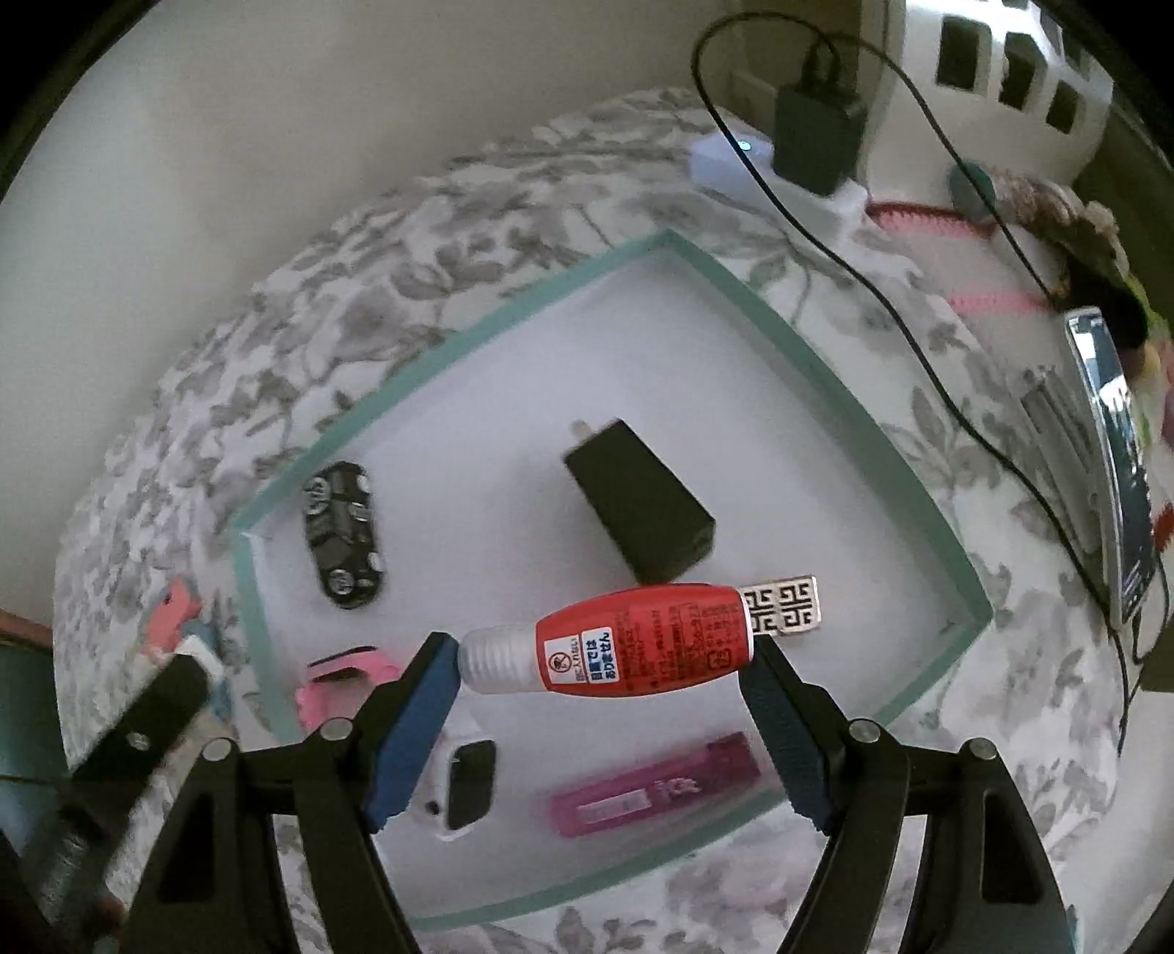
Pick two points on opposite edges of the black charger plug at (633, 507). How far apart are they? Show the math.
Real size ≈ 2.8 cm
Endpoints: (605, 528), (676, 476)
Size in the image = sqrt((676 - 605)^2 + (528 - 476)^2) = 88 px
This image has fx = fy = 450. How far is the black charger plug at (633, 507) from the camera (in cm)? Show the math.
Depth = focal length * real size / size in the image = 450 * 2.8 / 88 = 14.3 cm
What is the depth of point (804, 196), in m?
0.192
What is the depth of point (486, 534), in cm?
19.4
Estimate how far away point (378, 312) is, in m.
0.255
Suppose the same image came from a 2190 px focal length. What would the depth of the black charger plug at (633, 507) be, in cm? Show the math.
Depth = focal length * real size / size in the image = 2190 * 2.8 / 88 = 69.7 cm
